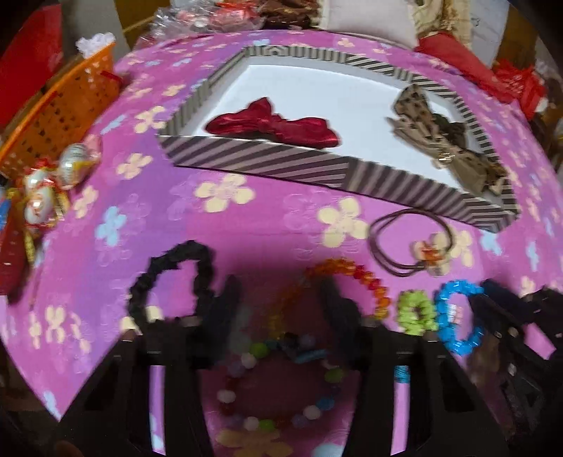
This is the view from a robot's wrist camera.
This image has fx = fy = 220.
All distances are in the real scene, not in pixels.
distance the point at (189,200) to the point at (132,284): 0.08 m
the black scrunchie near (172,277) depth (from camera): 0.13 m
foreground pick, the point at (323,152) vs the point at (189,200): The point at (323,152)
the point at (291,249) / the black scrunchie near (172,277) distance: 0.08 m
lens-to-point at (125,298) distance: 0.12 m
